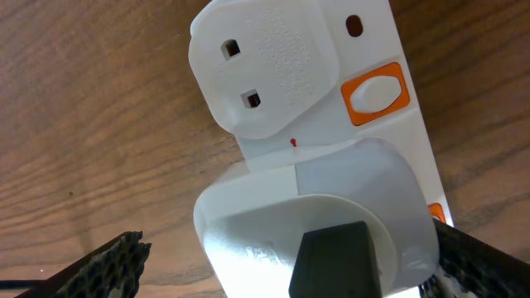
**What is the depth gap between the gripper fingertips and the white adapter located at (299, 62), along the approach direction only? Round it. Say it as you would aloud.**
two centimetres

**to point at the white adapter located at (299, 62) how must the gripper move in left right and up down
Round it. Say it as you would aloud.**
right: one centimetre, up: six centimetres

